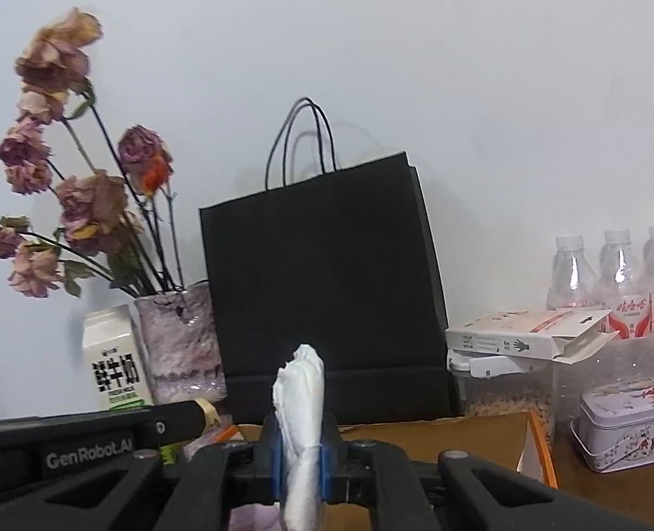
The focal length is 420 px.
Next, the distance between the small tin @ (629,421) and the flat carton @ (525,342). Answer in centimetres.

About 13.8 centimetres

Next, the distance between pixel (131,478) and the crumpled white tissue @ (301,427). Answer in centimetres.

About 5.3 centimetres

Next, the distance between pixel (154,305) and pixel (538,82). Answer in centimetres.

About 53.3 centimetres

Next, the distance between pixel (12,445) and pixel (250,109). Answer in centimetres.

About 54.4 centimetres

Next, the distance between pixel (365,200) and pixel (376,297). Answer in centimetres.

About 9.2 centimetres

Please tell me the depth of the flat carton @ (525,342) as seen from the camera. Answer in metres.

About 0.338 metres

